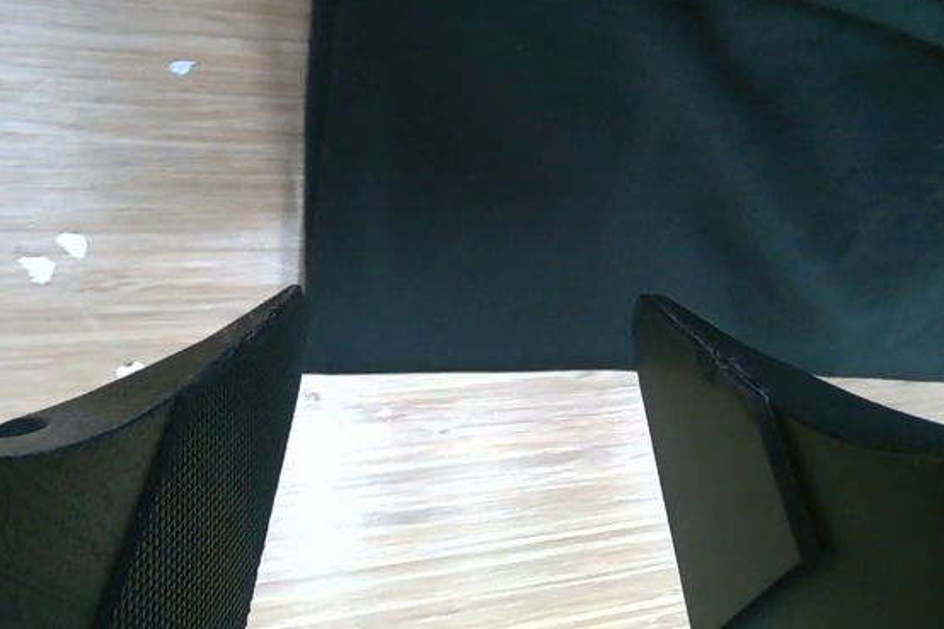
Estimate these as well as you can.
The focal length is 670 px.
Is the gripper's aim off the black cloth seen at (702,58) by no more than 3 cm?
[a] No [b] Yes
a

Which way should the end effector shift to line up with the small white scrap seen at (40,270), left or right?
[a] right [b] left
b

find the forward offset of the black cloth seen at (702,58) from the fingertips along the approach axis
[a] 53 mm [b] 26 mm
a

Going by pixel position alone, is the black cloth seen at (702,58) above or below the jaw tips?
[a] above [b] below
a

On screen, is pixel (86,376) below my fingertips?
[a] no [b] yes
b

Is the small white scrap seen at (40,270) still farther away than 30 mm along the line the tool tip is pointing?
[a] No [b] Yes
a

